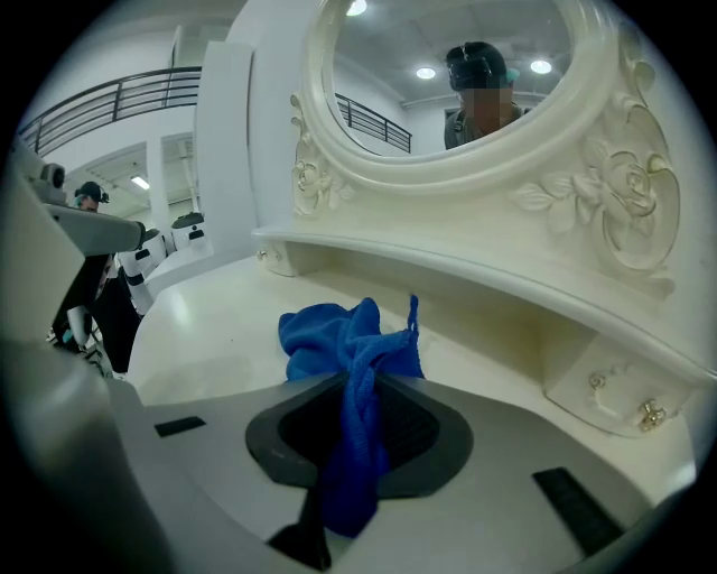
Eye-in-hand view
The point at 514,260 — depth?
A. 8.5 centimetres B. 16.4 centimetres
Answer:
B. 16.4 centimetres
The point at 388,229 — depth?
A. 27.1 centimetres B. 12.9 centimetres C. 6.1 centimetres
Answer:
A. 27.1 centimetres
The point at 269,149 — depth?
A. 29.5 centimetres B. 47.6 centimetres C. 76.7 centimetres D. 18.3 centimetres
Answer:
B. 47.6 centimetres
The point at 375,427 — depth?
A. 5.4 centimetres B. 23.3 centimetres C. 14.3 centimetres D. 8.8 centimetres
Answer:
D. 8.8 centimetres
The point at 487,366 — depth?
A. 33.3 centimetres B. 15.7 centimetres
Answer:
B. 15.7 centimetres
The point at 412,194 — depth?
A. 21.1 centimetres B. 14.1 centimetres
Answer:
A. 21.1 centimetres
